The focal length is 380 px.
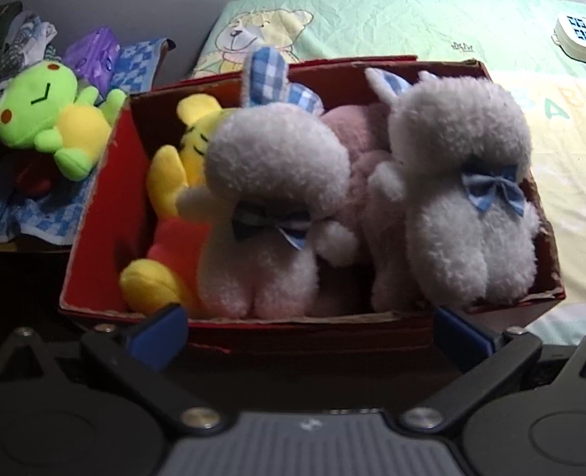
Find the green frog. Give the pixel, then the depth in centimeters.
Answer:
(48,121), 38.4 centimeters

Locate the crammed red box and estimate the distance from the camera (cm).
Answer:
(99, 202), 24.4 cm

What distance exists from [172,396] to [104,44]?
0.651 m

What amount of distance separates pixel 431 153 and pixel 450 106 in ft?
0.076

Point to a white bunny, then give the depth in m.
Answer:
(466,187), 0.156 m

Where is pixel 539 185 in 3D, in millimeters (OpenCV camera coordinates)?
(247, -50, 322)

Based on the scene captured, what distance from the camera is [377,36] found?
0.466 meters

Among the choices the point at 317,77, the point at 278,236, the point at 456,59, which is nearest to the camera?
the point at 278,236

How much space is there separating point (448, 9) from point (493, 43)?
0.352ft

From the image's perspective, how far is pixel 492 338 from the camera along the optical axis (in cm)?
9.4

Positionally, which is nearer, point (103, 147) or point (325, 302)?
point (325, 302)

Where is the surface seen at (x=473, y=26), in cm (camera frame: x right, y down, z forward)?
(26.6, -31.3, 45.3)

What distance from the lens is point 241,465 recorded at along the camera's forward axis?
50 millimetres

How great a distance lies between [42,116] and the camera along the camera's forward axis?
375 millimetres

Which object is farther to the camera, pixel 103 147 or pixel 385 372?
pixel 103 147

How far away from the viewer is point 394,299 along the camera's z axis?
17.9 centimetres

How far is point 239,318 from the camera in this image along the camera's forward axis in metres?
0.209

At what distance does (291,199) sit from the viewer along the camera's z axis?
0.184 meters

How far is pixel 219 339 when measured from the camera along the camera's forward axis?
19.3cm

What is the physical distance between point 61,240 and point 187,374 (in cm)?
24.8
